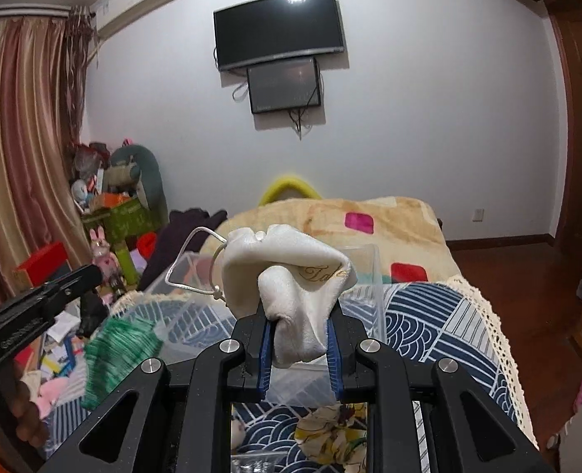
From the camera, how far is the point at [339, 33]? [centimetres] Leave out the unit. 107.5
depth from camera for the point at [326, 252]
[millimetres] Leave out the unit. 109
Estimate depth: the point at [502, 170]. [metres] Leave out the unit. 1.262
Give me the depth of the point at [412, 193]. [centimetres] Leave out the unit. 146.5
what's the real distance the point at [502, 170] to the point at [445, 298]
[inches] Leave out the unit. 66.7
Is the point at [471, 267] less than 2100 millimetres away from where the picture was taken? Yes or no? yes
